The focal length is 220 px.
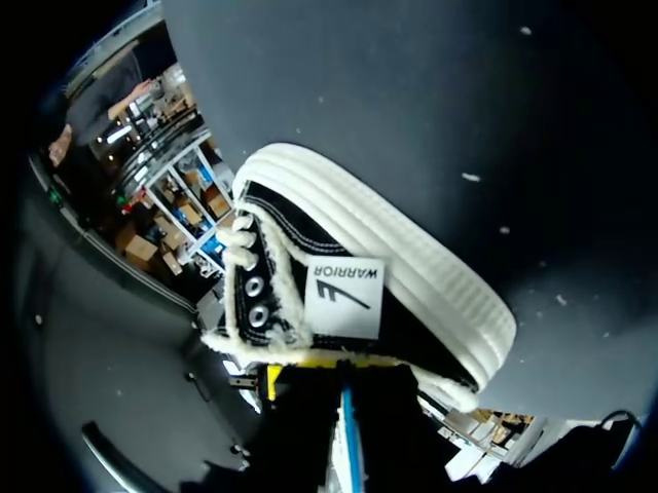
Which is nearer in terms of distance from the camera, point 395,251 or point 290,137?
point 395,251

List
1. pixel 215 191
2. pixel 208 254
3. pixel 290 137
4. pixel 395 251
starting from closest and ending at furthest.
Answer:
pixel 395 251 → pixel 290 137 → pixel 215 191 → pixel 208 254

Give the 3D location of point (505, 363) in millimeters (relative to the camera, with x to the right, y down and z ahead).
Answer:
(119, 74, 112)

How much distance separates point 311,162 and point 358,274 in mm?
75

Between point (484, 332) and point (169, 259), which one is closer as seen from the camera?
point (484, 332)

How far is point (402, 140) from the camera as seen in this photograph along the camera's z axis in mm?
71

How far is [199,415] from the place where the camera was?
227.0 centimetres

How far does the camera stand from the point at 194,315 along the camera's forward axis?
12.338 feet

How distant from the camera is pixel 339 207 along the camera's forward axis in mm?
108

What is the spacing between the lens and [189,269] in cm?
325.3

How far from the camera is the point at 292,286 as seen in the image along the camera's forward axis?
10.6cm

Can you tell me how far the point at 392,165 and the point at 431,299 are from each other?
6.1 centimetres

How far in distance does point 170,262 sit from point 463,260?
3825mm

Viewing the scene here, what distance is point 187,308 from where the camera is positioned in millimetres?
3582

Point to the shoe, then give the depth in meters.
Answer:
(351, 257), 0.099 meters

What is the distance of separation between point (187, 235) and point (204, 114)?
3138 millimetres

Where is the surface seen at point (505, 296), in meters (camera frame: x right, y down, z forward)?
(0.078, 0.016, 0.081)

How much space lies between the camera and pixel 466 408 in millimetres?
83
